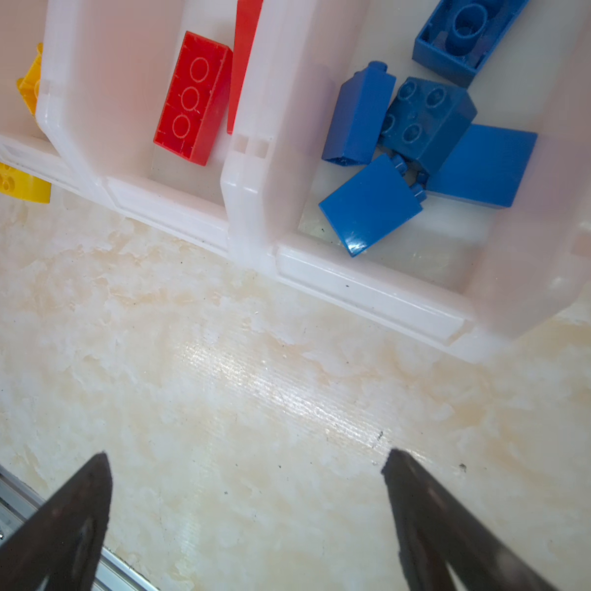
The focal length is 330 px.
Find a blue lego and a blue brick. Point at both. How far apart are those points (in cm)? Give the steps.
Blue lego: pixel (465, 29), depth ≈ 15.4 cm
Blue brick: pixel (373, 204), depth ≈ 16.2 cm
Gap in the image plane ≈ 8.4 cm
Depth gap = 16.2 - 15.4 = 0.8 cm
Distance = √(gap in the image plane² + depth gap²) = √(8.4² + 0.8²) = 8.4 cm
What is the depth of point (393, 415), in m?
0.20
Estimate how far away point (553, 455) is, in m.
0.17
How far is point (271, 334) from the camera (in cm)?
22.9
